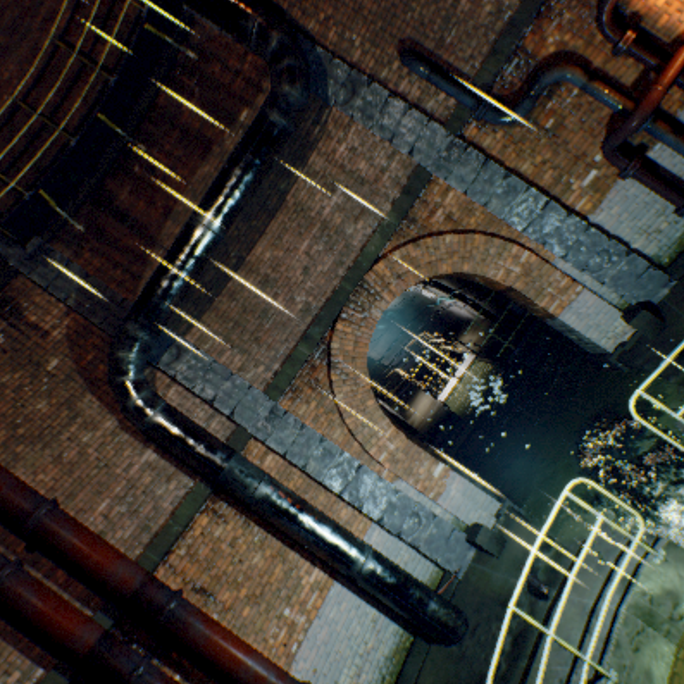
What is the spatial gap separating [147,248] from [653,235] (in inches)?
337

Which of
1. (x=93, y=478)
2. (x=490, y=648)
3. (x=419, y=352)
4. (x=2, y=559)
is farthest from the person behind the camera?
(x=419, y=352)

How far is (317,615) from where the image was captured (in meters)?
8.52

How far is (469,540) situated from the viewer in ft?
30.2

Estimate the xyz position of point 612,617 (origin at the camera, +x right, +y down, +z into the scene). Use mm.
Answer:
(3037, 3117, 6352)

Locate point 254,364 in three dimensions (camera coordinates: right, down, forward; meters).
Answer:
(-1.59, 0.40, 9.78)

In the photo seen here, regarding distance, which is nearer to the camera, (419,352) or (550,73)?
(550,73)

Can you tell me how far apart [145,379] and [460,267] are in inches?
224

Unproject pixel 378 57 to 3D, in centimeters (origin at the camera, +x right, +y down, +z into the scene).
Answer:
(57, -466, 910)

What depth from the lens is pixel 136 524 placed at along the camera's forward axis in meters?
8.25

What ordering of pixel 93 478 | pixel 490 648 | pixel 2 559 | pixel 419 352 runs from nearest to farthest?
pixel 2 559, pixel 490 648, pixel 93 478, pixel 419 352

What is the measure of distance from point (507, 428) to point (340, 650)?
7279 mm

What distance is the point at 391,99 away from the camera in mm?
9097

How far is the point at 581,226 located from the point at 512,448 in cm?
561

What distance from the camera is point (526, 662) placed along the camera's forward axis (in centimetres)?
718

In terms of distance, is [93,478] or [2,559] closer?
[2,559]

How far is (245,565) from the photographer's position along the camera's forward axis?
8.52 metres

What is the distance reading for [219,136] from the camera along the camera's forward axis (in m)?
9.95

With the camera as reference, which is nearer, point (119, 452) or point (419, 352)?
point (119, 452)

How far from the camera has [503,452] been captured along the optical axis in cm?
1265

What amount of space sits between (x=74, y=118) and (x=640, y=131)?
31.0 ft

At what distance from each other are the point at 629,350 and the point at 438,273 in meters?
3.39

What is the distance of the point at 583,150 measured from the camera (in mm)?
8793
